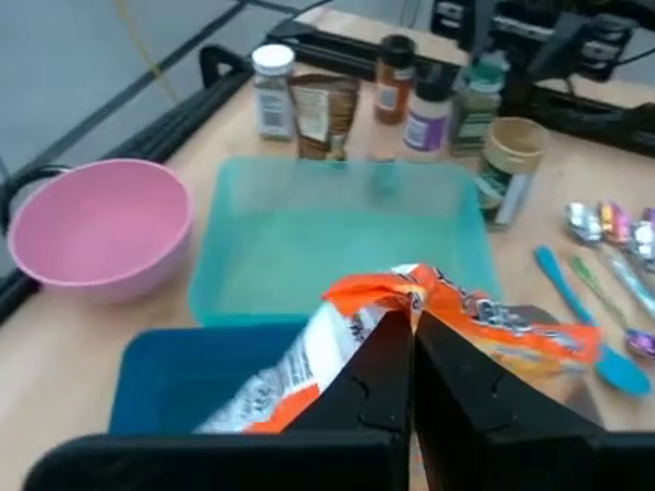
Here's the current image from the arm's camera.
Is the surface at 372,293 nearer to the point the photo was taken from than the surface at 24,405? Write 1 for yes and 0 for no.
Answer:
1
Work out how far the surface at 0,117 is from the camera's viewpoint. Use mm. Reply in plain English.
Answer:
I'd estimate 2027mm.
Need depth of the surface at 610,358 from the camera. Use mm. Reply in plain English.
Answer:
415mm or so.
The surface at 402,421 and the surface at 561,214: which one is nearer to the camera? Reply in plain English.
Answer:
The nearer one is the surface at 402,421.
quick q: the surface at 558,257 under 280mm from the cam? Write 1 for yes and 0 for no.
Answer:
0
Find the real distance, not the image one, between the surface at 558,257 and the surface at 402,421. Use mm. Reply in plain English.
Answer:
~499mm
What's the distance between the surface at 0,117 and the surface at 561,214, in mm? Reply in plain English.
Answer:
It's about 2233mm.
